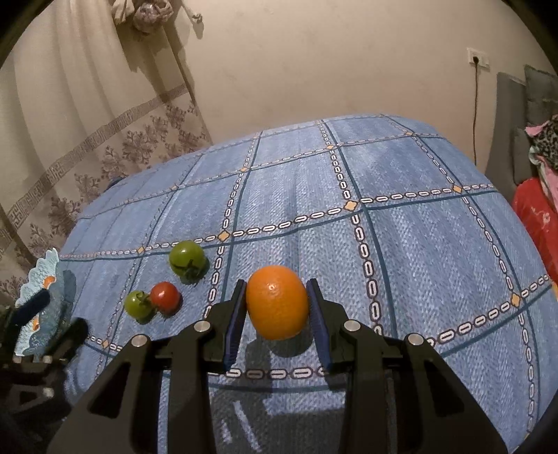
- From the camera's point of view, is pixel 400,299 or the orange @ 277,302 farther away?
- pixel 400,299
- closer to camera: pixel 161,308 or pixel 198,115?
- pixel 161,308
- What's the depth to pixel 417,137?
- 0.238 m
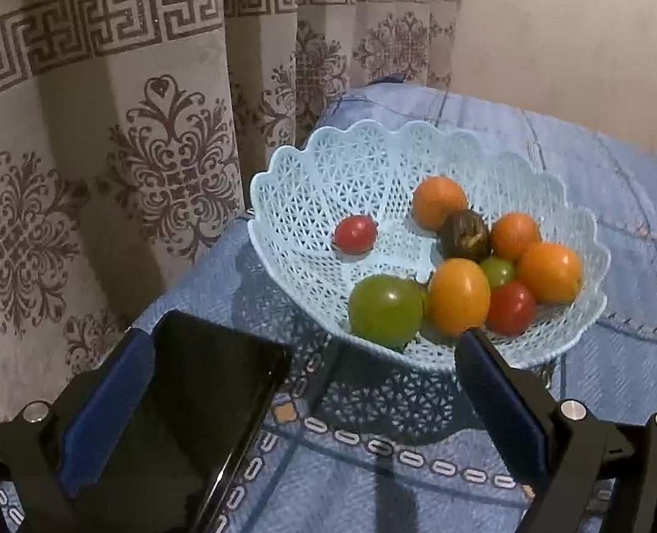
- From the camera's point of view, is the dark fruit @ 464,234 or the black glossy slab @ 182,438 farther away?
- the dark fruit
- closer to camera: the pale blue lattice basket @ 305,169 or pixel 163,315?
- pixel 163,315
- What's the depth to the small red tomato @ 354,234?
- 0.235 m
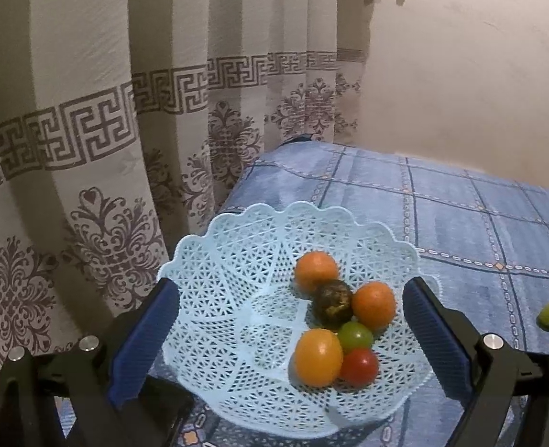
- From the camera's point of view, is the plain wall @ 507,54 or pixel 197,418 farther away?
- the plain wall @ 507,54
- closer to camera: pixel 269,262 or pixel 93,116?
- pixel 93,116
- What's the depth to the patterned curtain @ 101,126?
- 0.180 m
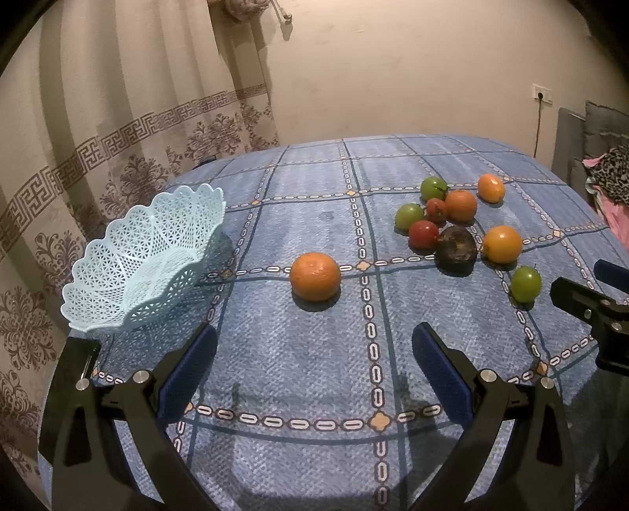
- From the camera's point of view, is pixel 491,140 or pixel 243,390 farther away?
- pixel 491,140
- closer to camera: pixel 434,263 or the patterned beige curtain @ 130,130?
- pixel 434,263
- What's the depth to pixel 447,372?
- 0.071 m
